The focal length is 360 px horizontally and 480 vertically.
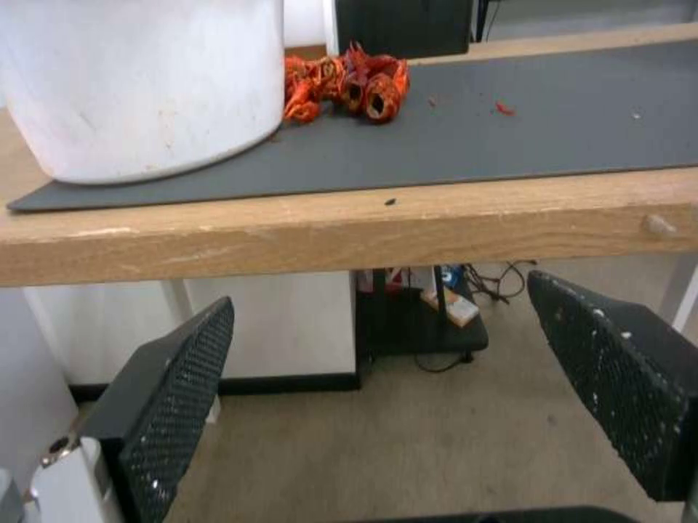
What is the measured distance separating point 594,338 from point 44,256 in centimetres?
24.4

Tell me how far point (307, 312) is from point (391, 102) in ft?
2.59

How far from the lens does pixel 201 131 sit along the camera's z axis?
226 mm

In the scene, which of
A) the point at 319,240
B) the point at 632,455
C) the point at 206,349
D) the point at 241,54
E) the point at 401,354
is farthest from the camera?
the point at 401,354

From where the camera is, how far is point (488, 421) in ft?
3.29

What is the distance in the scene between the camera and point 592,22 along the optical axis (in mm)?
2554

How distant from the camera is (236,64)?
22.6 centimetres

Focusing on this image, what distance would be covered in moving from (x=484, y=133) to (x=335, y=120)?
0.12 m

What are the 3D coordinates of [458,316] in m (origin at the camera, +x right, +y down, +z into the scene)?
(0.378, 0.130, 1.210)

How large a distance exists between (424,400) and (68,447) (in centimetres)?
108.0

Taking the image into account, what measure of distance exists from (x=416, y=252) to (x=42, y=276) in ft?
0.66

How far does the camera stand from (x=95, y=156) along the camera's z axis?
0.703 ft

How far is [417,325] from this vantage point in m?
1.22

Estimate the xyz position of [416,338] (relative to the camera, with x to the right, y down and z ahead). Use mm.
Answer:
(227, 180, 1175)

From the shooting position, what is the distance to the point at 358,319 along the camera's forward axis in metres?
1.25

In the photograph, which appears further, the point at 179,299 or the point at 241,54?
the point at 179,299

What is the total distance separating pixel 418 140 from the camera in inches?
9.69

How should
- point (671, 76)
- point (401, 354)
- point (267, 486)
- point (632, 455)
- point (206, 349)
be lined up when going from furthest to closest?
point (401, 354) → point (267, 486) → point (671, 76) → point (206, 349) → point (632, 455)

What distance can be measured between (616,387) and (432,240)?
0.321ft

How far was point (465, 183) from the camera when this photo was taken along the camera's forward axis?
189mm

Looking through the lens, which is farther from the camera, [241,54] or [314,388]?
[314,388]

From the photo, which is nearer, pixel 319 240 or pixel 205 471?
pixel 319 240

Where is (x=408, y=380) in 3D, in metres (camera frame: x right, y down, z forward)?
(0.192, 0.275, 1.127)
